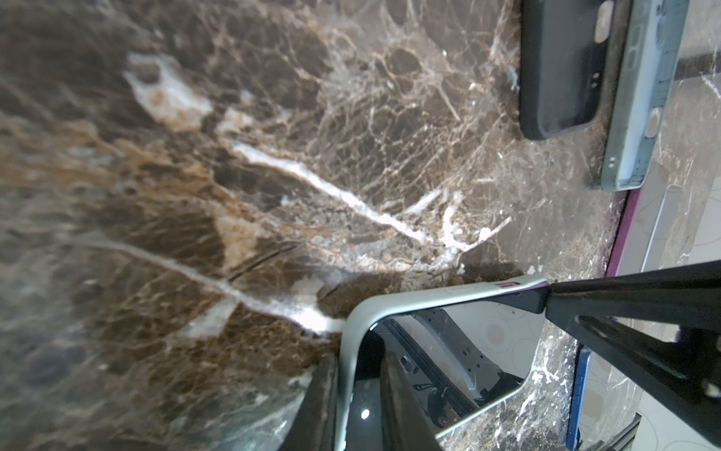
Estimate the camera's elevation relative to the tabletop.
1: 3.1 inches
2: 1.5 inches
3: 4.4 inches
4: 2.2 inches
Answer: 1: 3.1 inches
